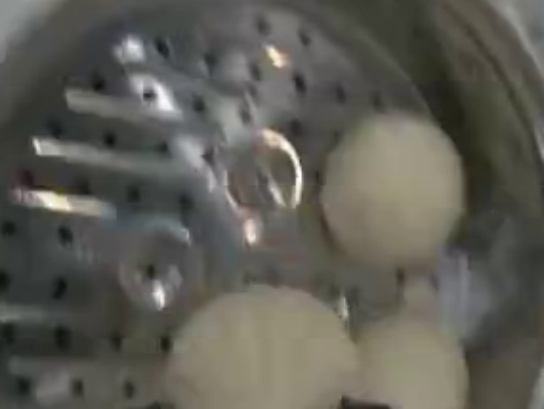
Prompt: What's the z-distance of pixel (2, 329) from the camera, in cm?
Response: 26.9 centimetres

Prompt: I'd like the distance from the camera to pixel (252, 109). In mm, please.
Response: 320 millimetres

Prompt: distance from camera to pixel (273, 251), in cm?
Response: 32.8 centimetres

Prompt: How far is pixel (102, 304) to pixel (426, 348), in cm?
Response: 16.5 centimetres

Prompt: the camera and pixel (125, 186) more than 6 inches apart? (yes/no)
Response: Yes

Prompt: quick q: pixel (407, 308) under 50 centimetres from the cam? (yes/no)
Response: Yes

